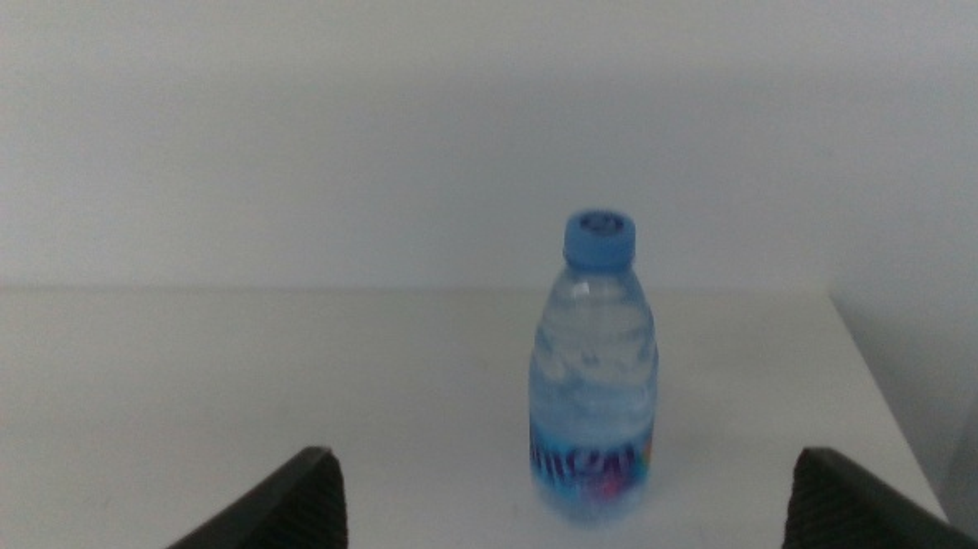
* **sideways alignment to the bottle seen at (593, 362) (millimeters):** 23 to the right
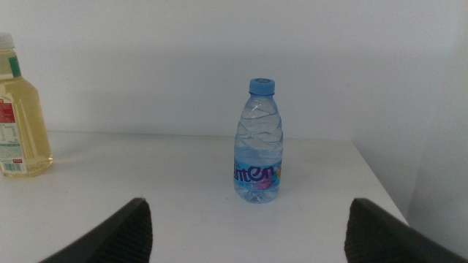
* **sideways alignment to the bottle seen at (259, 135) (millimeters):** 24 to the right
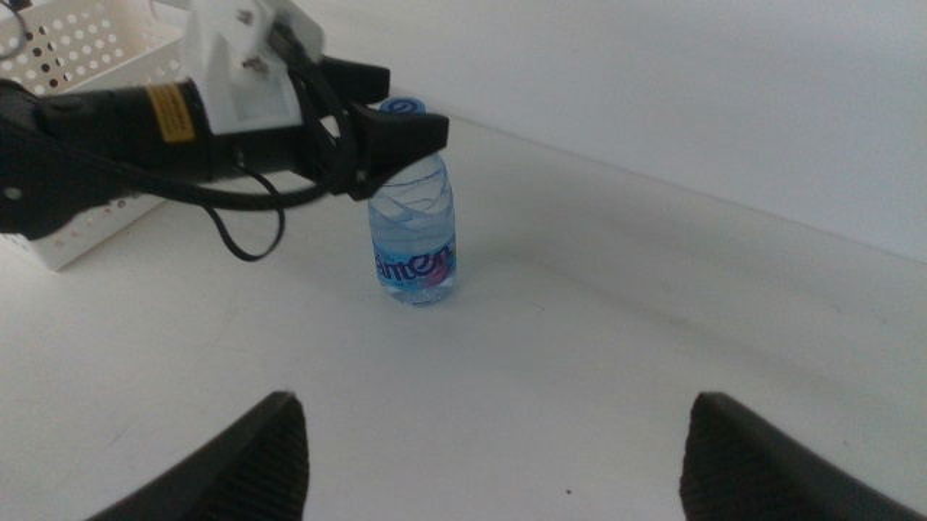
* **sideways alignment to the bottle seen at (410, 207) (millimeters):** 46 to the left
